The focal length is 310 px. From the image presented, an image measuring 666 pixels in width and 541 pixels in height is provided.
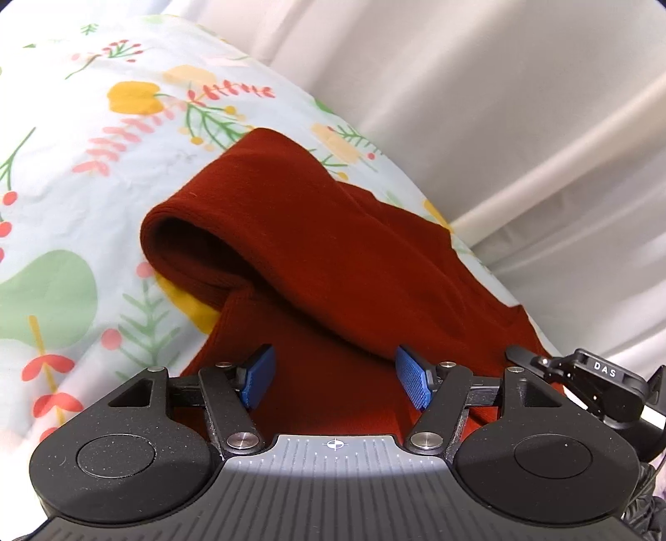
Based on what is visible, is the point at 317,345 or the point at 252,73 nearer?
the point at 317,345

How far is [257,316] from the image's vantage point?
0.499 ft

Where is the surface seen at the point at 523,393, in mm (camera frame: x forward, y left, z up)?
(81, -59, -37)

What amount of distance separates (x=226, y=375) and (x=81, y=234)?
12.7 centimetres

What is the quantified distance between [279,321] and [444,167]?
0.336 meters

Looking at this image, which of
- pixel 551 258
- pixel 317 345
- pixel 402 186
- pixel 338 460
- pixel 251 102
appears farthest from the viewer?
pixel 551 258

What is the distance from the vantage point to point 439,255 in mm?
315

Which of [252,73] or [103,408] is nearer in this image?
[103,408]

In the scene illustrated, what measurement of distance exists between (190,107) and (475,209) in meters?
0.369

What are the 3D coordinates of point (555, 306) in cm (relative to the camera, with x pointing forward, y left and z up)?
(47.1, -40.0, -5.5)

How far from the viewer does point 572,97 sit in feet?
0.854

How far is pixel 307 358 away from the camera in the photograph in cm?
15.9

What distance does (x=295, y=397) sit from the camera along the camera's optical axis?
5.75 inches

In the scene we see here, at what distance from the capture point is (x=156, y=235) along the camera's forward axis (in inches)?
5.23

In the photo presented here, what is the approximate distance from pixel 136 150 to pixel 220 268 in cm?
12.6

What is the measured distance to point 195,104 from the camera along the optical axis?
9.36 inches

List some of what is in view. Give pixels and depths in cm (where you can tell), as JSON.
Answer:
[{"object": "floral-printed pale bedsheet", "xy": [83, 167], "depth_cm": 14.8}, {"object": "rust-red knitted sweater", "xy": [334, 257]}]

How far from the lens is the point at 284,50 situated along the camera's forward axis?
1.121ft
